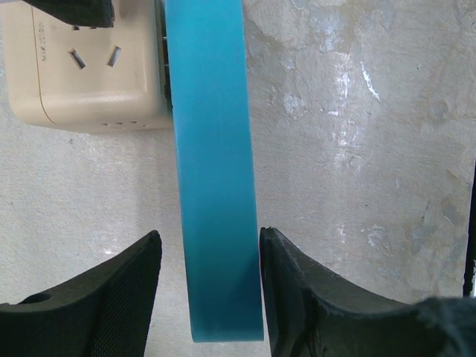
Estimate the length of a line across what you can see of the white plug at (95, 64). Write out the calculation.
True size ≈ 5.8 cm
Edges: (6, 71), (164, 59)
Apparent size = sqrt((164 - 6)^2 + (71 - 59)^2) = 158 px
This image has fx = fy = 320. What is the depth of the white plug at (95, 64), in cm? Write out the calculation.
Depth = focal length * true size / apparent size = 320 * 5.8 / 158 = 11.7 cm
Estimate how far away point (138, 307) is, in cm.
9.9
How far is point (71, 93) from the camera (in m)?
0.117
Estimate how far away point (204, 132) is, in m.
0.126
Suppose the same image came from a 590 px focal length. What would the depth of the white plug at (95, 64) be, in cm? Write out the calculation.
Depth = focal length * true size / apparent size = 590 * 5.8 / 158 = 21.7 cm
